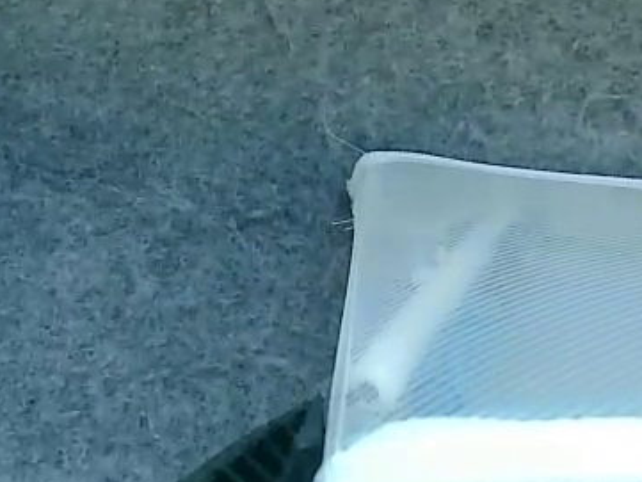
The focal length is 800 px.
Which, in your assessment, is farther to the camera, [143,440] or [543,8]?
[543,8]

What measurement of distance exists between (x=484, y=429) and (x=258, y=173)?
0.629ft

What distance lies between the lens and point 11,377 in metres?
0.28

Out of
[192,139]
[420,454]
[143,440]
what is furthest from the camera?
[192,139]

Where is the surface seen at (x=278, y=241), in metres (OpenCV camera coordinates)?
(-0.015, 0.000, 0.287)

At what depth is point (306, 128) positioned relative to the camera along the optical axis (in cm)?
29.6

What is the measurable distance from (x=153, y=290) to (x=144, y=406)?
4.0 centimetres

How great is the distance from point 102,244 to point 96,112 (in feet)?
0.16

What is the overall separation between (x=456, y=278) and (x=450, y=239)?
0.056ft

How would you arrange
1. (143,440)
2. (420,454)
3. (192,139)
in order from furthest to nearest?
(192,139), (143,440), (420,454)

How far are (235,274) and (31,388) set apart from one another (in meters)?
0.08

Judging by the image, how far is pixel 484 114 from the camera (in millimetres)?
295

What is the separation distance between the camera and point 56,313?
284 millimetres

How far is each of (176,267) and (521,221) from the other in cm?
12.0

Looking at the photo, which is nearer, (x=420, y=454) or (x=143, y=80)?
(x=420, y=454)

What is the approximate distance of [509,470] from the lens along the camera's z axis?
0.355ft

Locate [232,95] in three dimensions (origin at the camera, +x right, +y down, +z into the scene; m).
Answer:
(-0.032, -0.053, 0.300)

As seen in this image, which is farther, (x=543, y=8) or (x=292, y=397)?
(x=543, y=8)

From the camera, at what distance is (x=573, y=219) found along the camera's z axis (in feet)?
0.89

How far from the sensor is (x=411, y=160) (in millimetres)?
291

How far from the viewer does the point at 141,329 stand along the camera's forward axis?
28.2 centimetres

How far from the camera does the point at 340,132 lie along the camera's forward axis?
0.968ft

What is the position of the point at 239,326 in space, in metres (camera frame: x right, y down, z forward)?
(-0.029, 0.030, 0.281)
